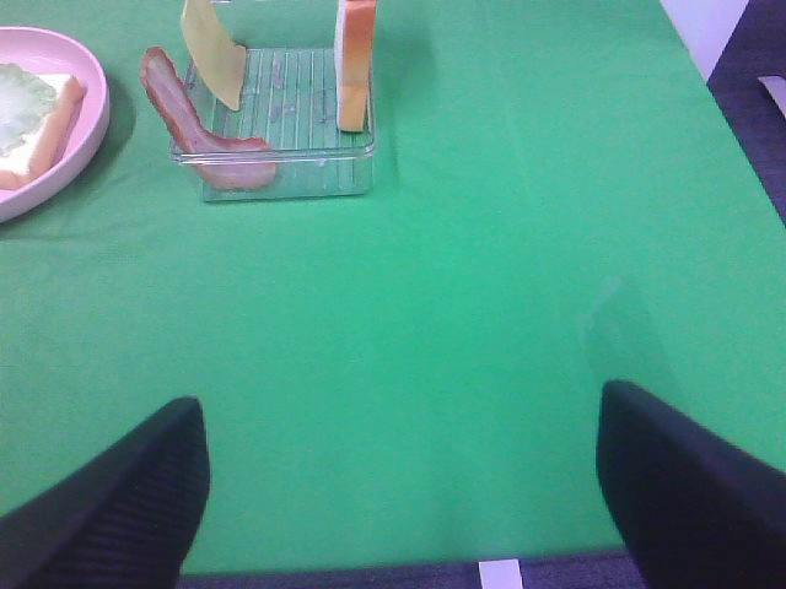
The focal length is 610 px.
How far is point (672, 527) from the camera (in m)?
0.094
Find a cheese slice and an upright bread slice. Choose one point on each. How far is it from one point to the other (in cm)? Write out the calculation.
Cheese slice: at (211, 55), depth ≈ 46.9 cm
Upright bread slice: at (354, 63), depth ≈ 41.8 cm
Difference in the image plane ≈ 11.3 cm
Depth difference = 46.9 − 41.8 = 5.1 cm
Straight-line distance = √(difference in the image plane² + depth difference²) = √(11.3² + 5.1²) = 12.4 cm
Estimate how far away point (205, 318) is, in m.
0.384
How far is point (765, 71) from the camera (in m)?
1.723
